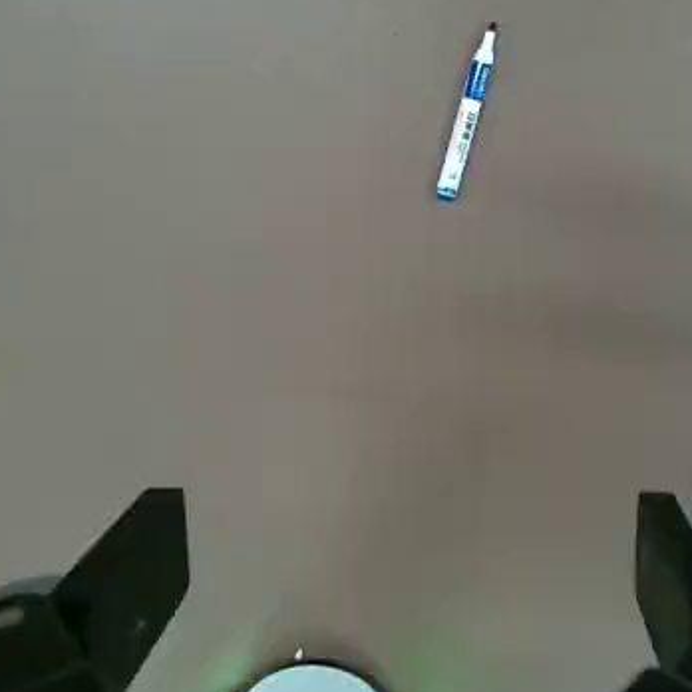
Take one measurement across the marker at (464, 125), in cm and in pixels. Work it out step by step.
Real span ≈ 13.8 cm
Endpoints: (444, 200), (494, 22)
Span in the image = √((494 − 444)² + (200 − 22)²) = 185 px
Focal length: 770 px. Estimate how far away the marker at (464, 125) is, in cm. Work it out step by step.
Depth = focal length × real span / span in the image = 770 × 13.8 / 185 = 57.4 cm
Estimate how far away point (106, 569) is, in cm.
11.0
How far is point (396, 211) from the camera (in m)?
0.60
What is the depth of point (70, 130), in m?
0.58
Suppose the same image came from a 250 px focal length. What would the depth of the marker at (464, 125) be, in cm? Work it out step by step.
Depth = focal length × real span / span in the image = 250 × 13.8 / 185 = 18.6 cm
